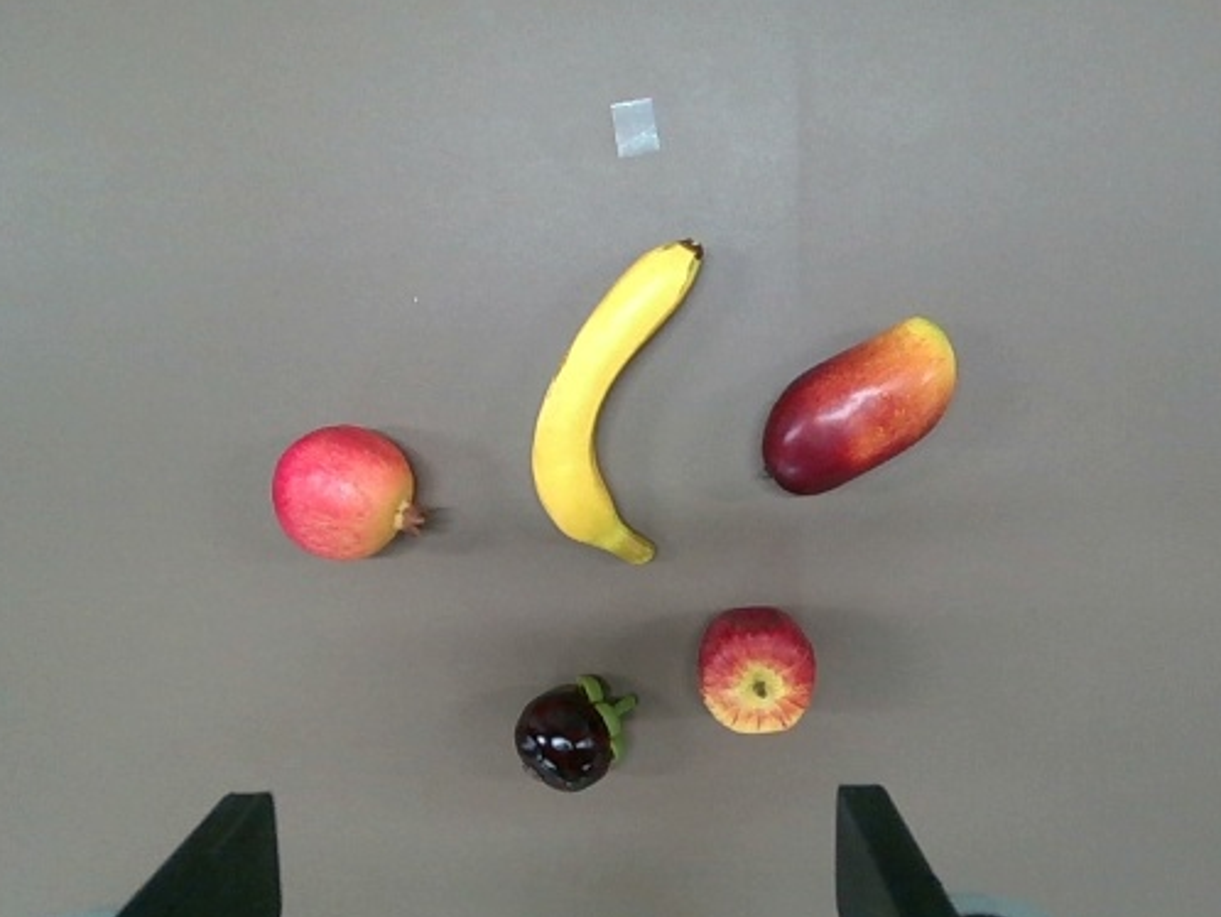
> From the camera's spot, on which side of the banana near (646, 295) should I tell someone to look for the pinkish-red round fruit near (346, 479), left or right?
left
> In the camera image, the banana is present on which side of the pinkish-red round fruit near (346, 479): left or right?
right
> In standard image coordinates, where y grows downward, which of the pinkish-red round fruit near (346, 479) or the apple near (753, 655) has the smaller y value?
the pinkish-red round fruit
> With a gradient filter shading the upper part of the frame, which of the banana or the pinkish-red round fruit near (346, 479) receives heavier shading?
the banana
